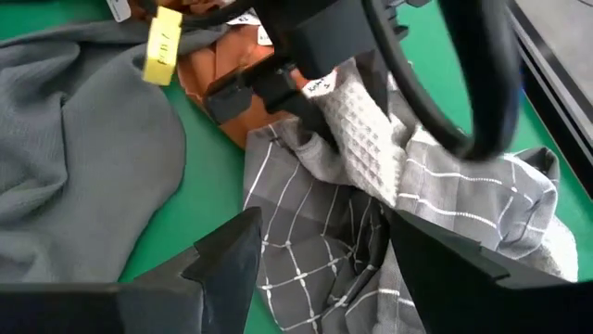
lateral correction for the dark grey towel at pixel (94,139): left
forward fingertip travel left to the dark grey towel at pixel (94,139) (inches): 6.2
